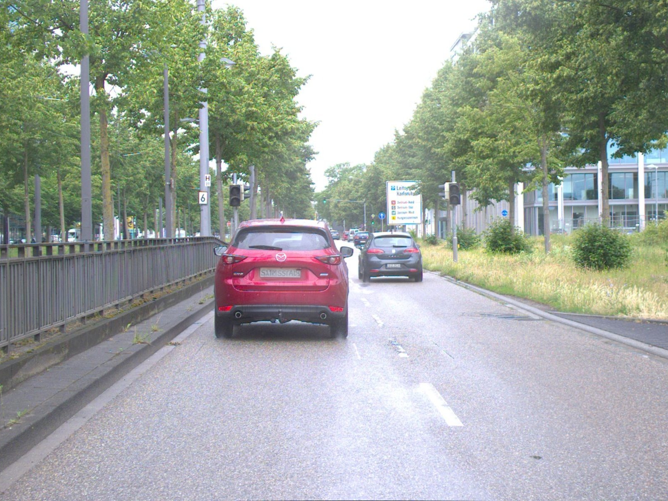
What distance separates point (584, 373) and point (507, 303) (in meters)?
15.1

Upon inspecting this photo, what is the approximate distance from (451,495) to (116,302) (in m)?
10.8

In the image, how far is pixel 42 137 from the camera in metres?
71.6

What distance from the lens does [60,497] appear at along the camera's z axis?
27.1 feet

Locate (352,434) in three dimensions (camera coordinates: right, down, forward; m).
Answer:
(0.14, 1.38, 10.82)

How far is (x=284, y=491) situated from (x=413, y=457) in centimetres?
157

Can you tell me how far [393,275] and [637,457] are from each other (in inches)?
1222

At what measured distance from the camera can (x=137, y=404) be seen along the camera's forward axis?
1245cm

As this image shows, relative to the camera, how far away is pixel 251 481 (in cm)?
880

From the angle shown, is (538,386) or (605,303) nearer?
(538,386)

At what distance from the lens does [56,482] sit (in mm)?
8707

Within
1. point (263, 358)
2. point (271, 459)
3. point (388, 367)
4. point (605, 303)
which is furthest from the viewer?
point (605, 303)

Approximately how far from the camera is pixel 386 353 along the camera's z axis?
58.3 feet

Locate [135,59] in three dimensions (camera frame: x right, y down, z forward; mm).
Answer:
(-3017, -2885, 21833)

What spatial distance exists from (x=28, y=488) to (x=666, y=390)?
702 cm

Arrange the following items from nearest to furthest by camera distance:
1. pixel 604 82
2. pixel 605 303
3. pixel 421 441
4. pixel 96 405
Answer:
pixel 421 441
pixel 96 405
pixel 605 303
pixel 604 82

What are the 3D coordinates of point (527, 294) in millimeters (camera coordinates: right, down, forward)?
(4325, 972, 31922)

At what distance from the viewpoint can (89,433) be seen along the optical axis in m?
10.7

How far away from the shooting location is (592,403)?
41.2 ft

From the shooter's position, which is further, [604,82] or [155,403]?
[604,82]

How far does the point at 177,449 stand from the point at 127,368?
177 inches

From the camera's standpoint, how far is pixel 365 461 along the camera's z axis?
31.2 feet

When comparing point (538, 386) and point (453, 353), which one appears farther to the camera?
point (453, 353)
